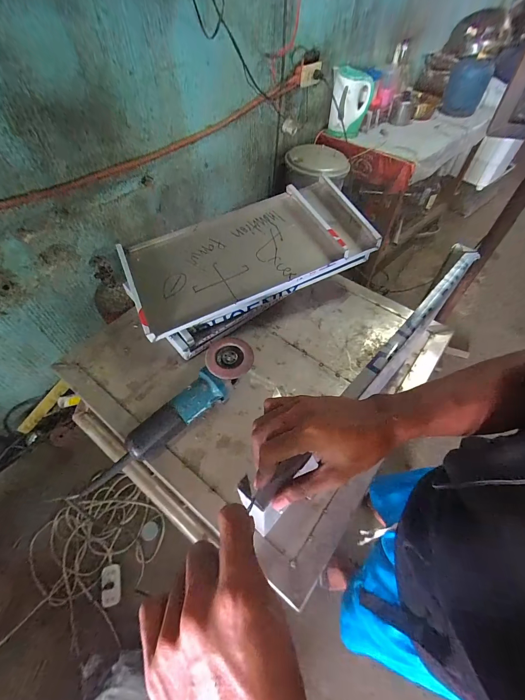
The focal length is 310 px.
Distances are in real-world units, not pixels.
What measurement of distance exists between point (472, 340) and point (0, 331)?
7.094 feet

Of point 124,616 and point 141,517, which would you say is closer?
point 124,616

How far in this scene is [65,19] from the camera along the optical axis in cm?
73.2

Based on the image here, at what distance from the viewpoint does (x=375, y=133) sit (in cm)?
150.1

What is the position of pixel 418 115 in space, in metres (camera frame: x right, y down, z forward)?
(0.794, -1.196, 1.574)

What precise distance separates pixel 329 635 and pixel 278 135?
6.215 feet

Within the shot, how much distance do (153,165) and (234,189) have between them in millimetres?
394

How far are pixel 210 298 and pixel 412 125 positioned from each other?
1.581 meters

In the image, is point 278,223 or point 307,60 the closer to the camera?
point 278,223

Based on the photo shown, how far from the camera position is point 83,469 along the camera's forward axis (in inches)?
56.95

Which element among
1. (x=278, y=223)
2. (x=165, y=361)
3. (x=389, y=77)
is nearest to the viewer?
(x=165, y=361)

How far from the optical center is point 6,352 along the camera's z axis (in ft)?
3.654

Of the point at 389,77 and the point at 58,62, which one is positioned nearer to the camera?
the point at 58,62

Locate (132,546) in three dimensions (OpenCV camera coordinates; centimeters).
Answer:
(-48.9, 74.0, 116.6)

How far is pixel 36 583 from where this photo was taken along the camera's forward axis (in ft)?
3.515

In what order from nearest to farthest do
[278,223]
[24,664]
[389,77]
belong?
[278,223] < [24,664] < [389,77]

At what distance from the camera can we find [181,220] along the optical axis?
1340 mm

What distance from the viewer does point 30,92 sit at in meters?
0.770

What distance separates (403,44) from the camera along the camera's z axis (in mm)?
1513

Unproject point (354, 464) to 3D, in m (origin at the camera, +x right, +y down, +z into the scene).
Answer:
(0.079, 0.099, 0.268)

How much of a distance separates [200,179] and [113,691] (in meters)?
1.624

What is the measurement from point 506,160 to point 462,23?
76.9 cm

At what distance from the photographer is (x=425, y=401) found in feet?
1.068
